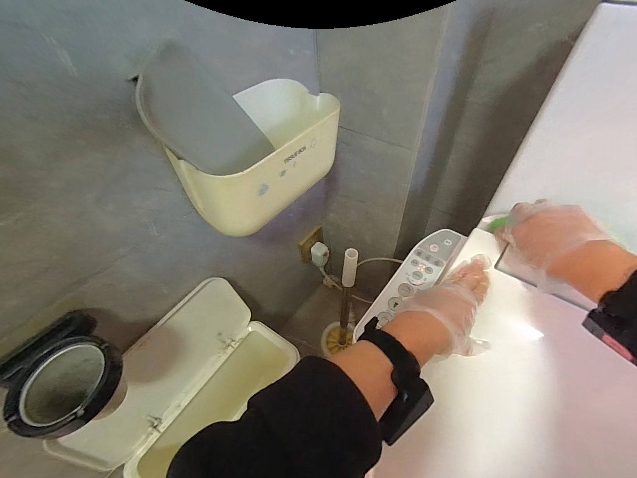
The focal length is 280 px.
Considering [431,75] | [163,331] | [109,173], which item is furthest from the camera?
[163,331]

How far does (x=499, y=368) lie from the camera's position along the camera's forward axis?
34.7 cm

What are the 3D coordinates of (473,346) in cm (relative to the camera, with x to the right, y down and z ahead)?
(20.5, 14.2, 36.4)

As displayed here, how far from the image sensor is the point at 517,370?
340 mm

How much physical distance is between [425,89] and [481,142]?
0.978ft

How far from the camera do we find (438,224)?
80.6cm

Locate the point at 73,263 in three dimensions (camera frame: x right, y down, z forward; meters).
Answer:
(-0.280, 0.028, 0.315)

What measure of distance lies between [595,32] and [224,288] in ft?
2.013

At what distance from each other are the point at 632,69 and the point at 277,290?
72.8cm

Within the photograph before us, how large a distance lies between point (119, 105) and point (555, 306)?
1.849 ft

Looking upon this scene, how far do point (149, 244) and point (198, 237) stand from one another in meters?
0.074

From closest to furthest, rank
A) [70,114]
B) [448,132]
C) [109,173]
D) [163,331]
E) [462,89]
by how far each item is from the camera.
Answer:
[70,114] → [109,173] → [163,331] → [462,89] → [448,132]

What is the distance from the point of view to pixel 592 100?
33.7 centimetres

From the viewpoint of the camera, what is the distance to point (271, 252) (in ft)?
2.128

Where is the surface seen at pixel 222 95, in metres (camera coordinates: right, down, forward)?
(-0.124, -0.186, 0.355)

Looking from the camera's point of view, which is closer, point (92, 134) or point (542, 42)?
point (92, 134)

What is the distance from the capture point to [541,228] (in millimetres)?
329

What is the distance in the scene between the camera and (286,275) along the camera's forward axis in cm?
75.8

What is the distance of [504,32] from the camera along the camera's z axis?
472 mm

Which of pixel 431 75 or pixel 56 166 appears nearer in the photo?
pixel 56 166

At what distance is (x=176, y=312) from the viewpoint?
0.465m

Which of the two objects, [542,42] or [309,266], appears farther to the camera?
[309,266]

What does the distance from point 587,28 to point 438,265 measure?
32.5 cm
